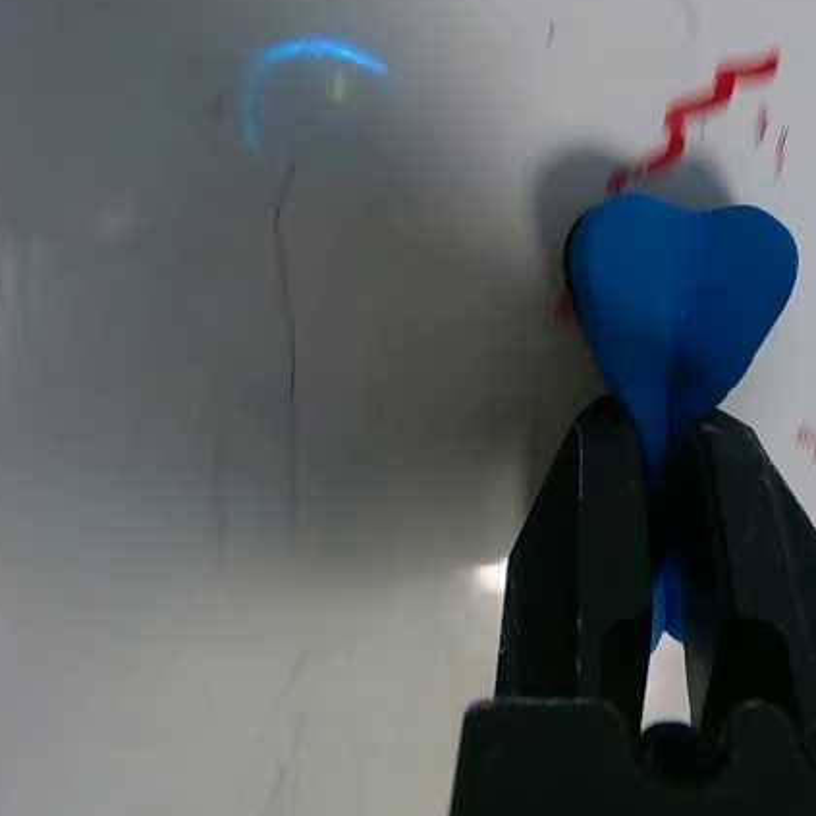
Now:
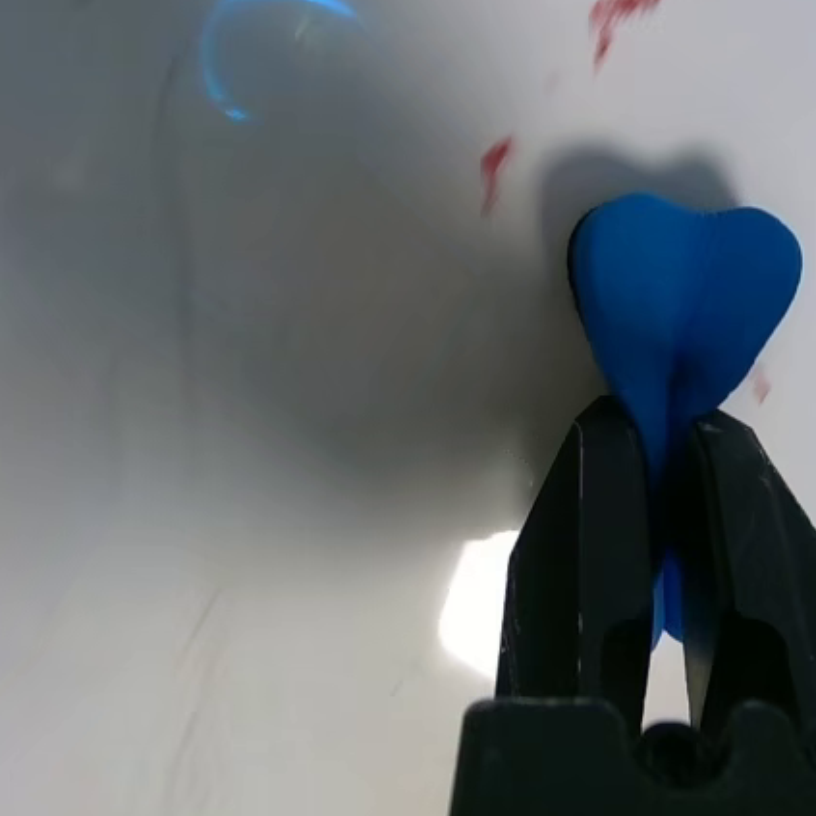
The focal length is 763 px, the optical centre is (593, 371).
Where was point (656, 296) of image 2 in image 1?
moved
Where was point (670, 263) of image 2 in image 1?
moved
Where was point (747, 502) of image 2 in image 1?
on the gripper
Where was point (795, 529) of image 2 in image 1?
on the gripper
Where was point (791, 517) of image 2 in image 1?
on the gripper
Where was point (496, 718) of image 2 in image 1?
on the gripper
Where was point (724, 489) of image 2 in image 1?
on the gripper
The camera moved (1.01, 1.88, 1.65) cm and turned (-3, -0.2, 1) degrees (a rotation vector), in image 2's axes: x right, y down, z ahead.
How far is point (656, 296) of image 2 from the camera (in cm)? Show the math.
Same point in image 1: it moved, so can't triangulate
Estimated depth ≈ 11.5 cm
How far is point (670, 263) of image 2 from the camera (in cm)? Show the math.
Same point in image 1: it moved, so can't triangulate
Estimated depth ≈ 11.6 cm
